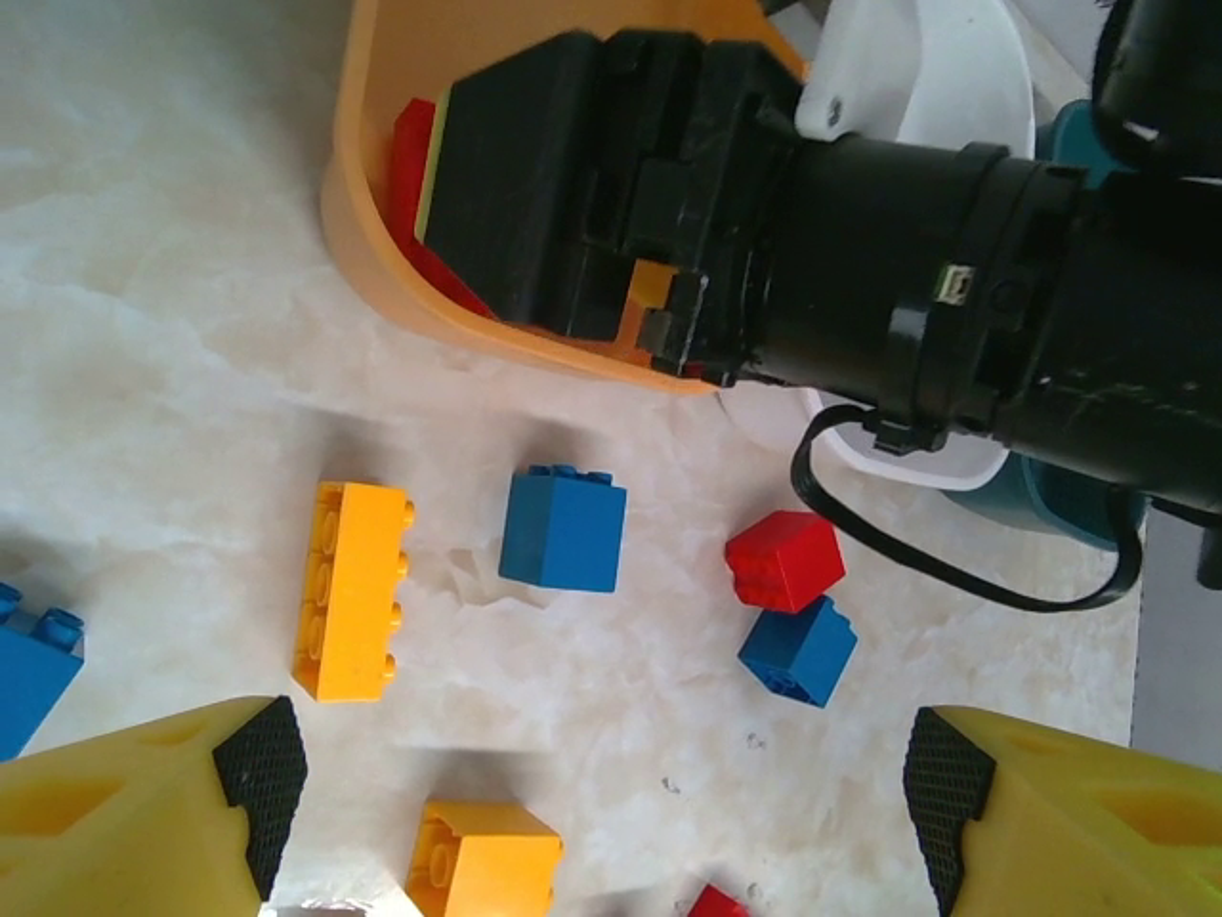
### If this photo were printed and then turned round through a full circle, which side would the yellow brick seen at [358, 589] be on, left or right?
left

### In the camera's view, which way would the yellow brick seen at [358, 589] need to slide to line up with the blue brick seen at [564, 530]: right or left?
right

